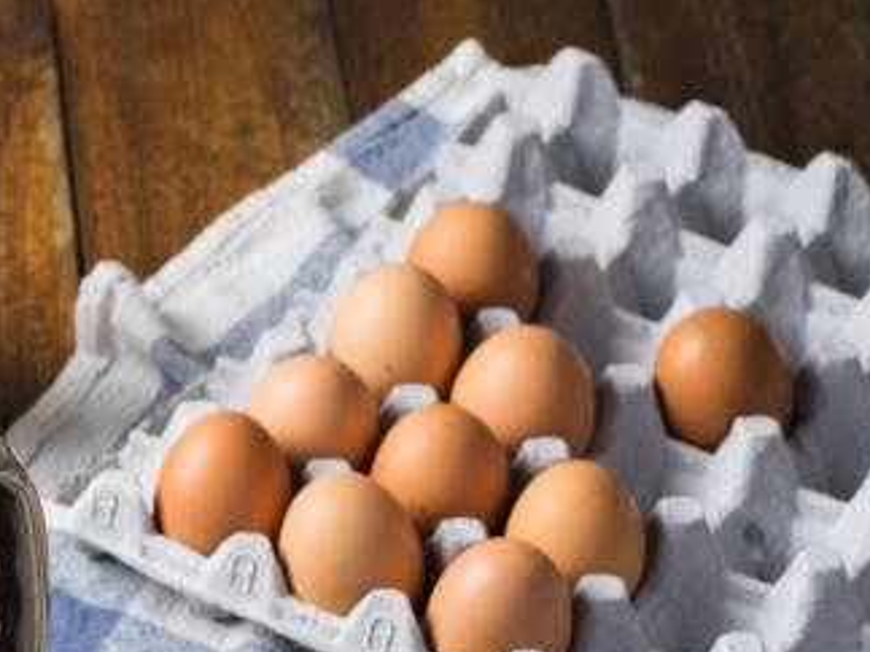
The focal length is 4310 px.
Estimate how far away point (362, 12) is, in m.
1.734
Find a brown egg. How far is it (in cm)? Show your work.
Position in the image: (499, 607)
Endpoints: (426, 618), (566, 594)
Size in pixels = sqrt((566 - 426)^2 + (618 - 594)^2) = 142 px
Actual size: about 4.5 cm
Distance = focal length * actual size / size in pixels = 4310 * 4.5 / 142 = 136.6 cm
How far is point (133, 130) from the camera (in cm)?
166.1
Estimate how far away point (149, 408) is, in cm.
151.9
